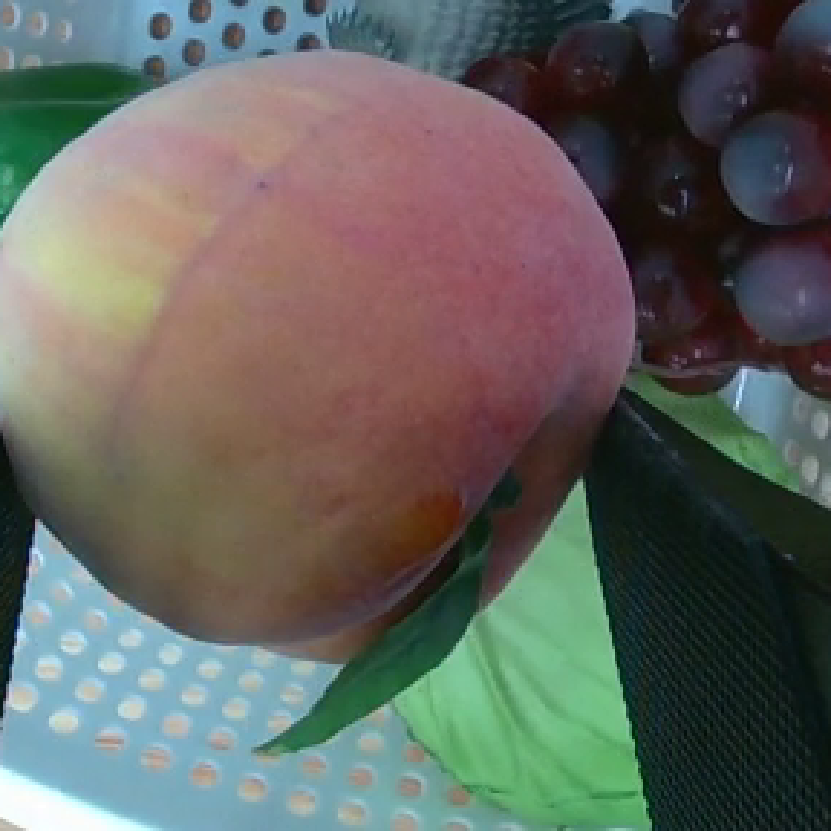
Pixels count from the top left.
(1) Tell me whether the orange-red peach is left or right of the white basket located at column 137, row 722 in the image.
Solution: right
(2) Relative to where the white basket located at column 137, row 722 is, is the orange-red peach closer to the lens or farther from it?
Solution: closer
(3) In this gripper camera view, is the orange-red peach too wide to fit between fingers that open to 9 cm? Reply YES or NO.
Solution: NO
